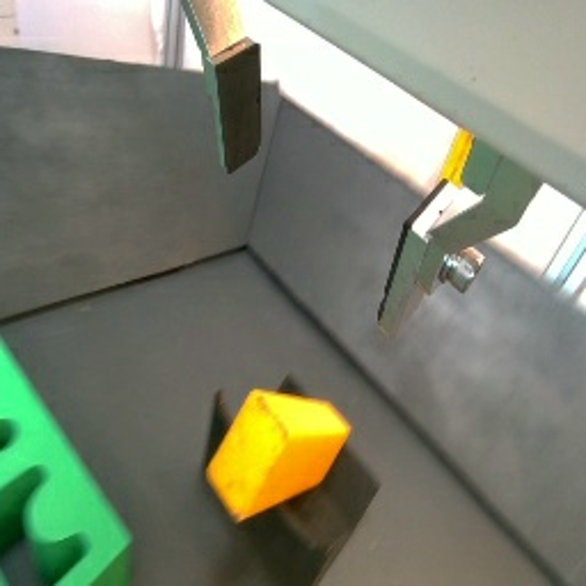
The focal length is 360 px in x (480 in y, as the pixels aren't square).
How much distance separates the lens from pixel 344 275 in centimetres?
50.5

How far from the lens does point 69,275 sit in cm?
39.3

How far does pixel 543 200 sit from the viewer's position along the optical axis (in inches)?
19.29

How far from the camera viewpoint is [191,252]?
0.498 meters

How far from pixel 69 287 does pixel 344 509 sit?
0.336 metres

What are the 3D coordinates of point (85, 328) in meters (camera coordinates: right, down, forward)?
(-0.215, 0.027, 0.383)

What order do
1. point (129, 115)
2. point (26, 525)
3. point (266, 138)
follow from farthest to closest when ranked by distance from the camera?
point (266, 138), point (129, 115), point (26, 525)

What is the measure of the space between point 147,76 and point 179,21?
0.537 metres

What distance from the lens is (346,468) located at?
0.331 metres

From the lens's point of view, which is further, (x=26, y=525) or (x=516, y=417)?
(x=516, y=417)

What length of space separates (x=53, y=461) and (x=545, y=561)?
449mm

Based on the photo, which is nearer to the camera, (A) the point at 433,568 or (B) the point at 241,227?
(A) the point at 433,568

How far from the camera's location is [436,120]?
1.846 feet

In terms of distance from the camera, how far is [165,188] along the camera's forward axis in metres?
0.479

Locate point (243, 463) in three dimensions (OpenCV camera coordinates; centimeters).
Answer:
(-2.5, 7.4, 20.9)

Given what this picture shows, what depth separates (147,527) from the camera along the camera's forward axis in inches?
10.94

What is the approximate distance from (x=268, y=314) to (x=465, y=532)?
291 mm

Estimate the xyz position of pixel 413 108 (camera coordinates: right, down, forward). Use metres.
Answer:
(0.207, -0.229, 0.581)

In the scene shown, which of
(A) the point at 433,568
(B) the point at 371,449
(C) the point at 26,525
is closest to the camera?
(C) the point at 26,525

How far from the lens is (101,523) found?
0.224 meters

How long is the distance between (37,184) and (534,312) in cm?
57.1

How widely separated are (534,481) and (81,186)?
554 mm

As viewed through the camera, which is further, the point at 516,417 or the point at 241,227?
the point at 241,227
